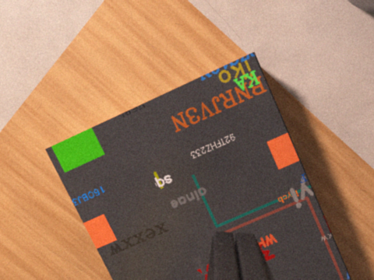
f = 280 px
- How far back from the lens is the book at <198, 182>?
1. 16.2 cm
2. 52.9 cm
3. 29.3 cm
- 1.
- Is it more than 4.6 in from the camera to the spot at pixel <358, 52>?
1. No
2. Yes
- 2.
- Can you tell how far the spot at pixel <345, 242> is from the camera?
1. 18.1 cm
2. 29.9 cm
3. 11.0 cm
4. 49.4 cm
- 1.
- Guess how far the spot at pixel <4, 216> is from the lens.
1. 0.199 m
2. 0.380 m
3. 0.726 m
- 1.
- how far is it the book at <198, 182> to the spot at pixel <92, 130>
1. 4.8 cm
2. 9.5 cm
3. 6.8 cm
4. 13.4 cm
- 3.
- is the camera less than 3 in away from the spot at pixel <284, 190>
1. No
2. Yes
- 1.
